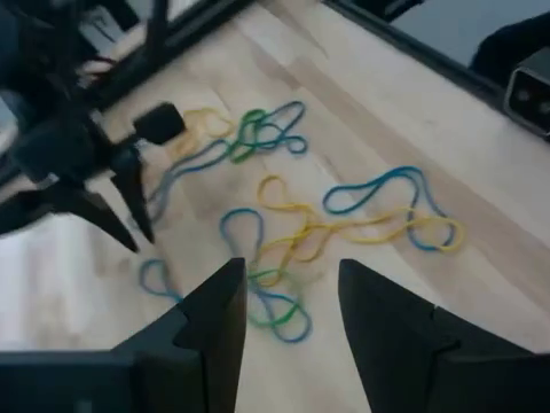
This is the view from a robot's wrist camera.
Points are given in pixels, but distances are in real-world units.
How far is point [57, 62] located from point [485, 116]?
36.4 centimetres.
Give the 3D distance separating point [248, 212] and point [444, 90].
21.4 centimetres.
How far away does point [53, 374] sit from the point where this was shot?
3.4 centimetres.
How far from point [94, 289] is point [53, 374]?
40.0 centimetres.
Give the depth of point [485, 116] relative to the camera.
31.8 centimetres.
